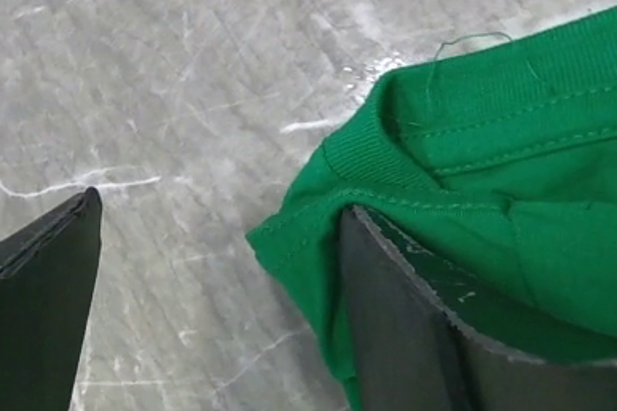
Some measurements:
What depth does the camera see the green cloth seen at (569, 160) at? Answer in cm.
approx. 12.6 centimetres
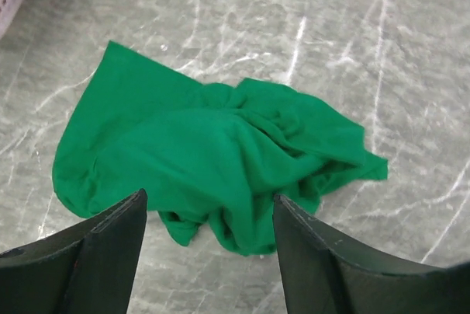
What depth does the camera see the green cloth seen at (211, 150) at? Answer in cm.
approx. 27.4 centimetres
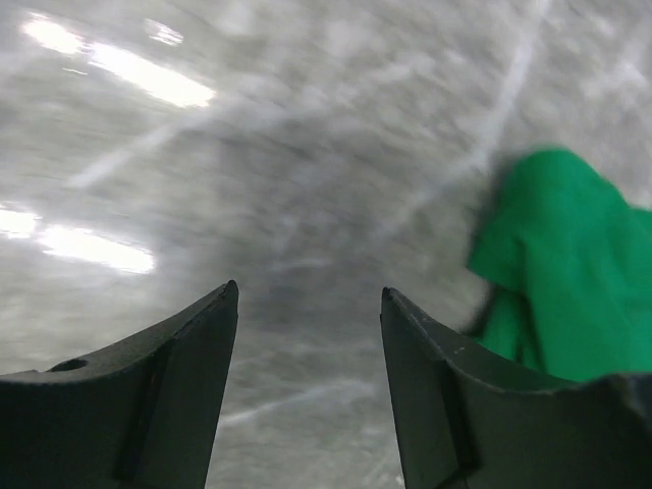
What depth does the camera see the green cloth seen at (564, 249) at? Answer in cm.
approx. 16.1 centimetres
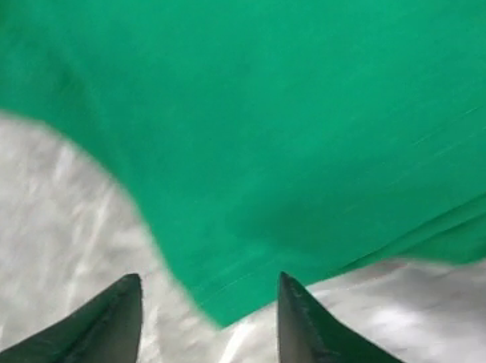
What depth does the camera see the green cloth seen at (320, 92) at? Answer in cm.
approx. 16.2 centimetres
